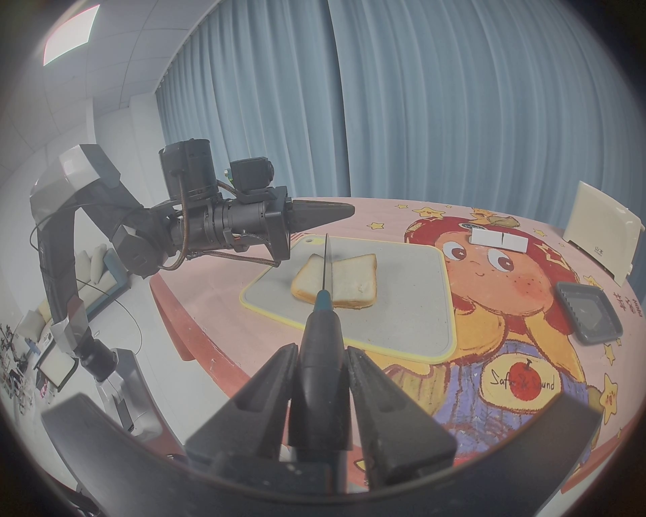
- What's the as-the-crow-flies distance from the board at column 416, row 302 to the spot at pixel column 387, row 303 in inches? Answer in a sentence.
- The Euclidean distance from the board at column 416, row 302 to the spot at pixel column 387, row 303 measures 1.3 inches.
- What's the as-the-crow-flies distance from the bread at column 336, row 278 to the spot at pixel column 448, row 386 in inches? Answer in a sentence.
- The Euclidean distance from the bread at column 336, row 278 to the spot at pixel column 448, row 386 measures 6.4 inches.
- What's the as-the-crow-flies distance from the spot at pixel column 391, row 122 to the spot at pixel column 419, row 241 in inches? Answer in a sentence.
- The Euclidean distance from the spot at pixel column 391, row 122 to the spot at pixel column 419, row 241 measures 33.1 inches.
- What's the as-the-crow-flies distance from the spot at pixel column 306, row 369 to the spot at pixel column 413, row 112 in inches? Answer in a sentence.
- The Euclidean distance from the spot at pixel column 306, row 369 to the spot at pixel column 413, row 112 measures 43.9 inches.
